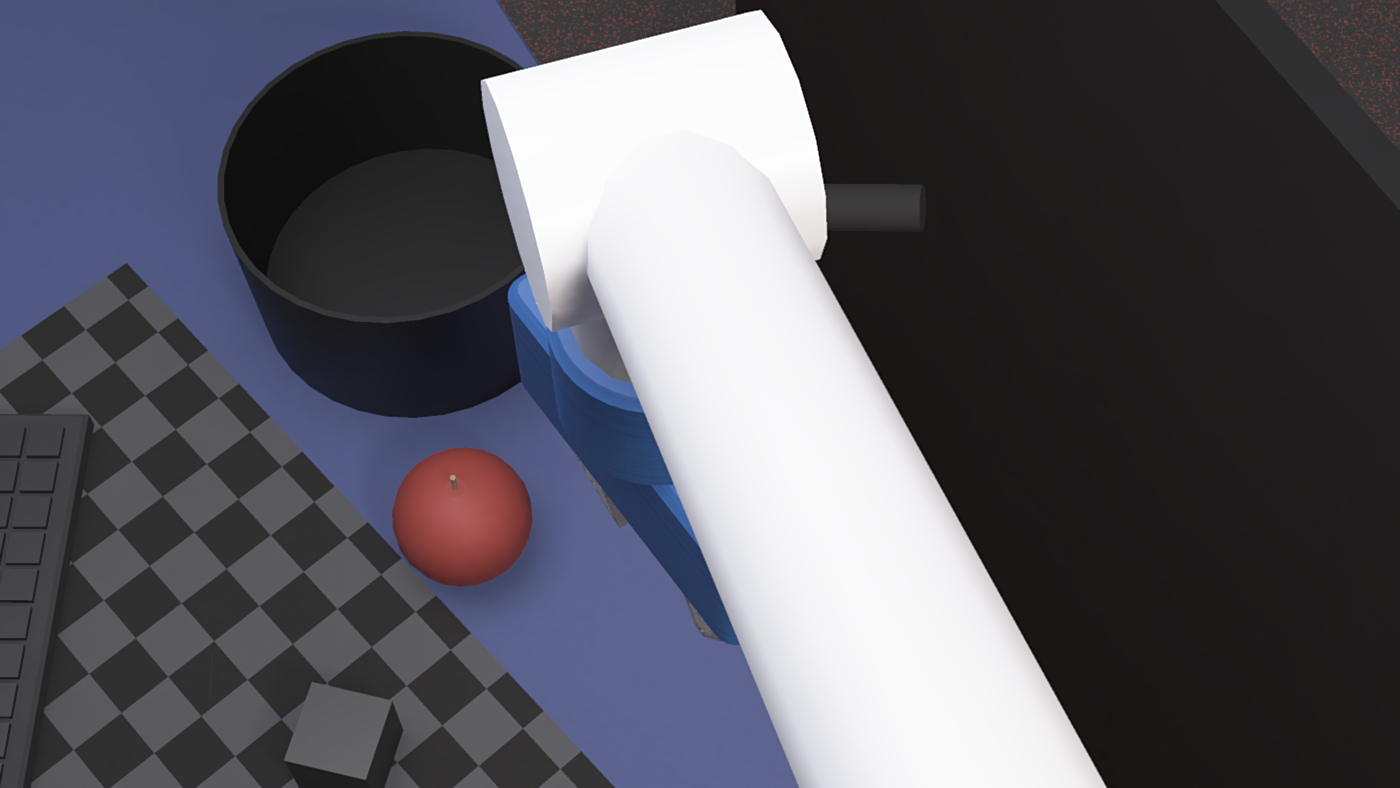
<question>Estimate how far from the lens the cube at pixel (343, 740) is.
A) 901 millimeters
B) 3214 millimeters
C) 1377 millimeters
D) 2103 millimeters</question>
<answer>A</answer>
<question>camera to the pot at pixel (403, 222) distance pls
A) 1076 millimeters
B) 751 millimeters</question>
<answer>A</answer>
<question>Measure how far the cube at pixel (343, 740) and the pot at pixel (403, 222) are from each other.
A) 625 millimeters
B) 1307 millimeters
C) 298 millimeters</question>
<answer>C</answer>
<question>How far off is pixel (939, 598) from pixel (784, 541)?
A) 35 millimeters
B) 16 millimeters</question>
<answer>A</answer>
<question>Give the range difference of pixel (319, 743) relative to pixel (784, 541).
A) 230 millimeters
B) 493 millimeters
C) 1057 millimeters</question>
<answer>B</answer>
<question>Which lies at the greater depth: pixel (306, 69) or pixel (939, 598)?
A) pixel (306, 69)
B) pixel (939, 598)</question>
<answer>A</answer>
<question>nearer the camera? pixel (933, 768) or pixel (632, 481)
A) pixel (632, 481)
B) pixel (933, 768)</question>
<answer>B</answer>
